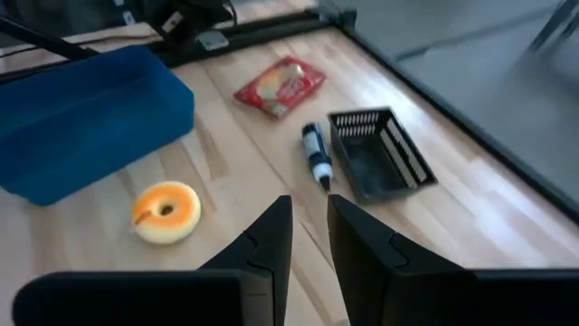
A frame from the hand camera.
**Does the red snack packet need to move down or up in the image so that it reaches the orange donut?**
down

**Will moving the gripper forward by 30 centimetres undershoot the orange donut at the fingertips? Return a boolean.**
false

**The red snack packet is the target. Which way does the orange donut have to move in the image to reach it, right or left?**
right

